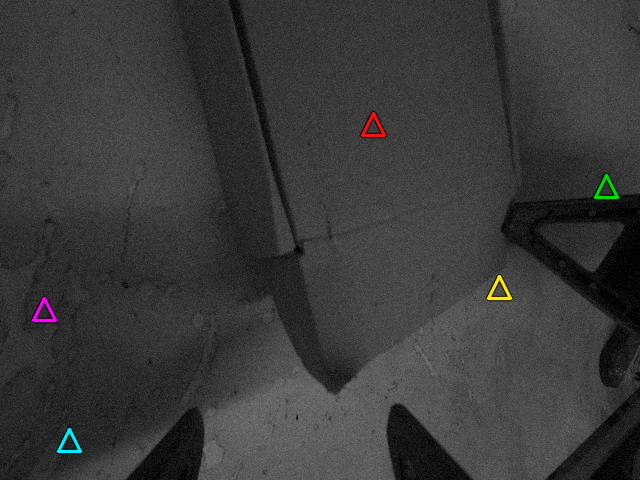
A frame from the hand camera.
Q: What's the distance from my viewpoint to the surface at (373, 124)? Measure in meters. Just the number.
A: 0.110
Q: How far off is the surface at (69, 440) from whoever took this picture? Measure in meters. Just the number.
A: 0.091
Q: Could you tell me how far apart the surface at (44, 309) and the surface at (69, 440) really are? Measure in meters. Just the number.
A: 0.050
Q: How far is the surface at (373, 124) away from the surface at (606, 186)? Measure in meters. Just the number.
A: 0.417
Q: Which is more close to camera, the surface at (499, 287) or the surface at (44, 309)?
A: surface at (44, 309)
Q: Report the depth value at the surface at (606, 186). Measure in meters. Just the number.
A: 0.371
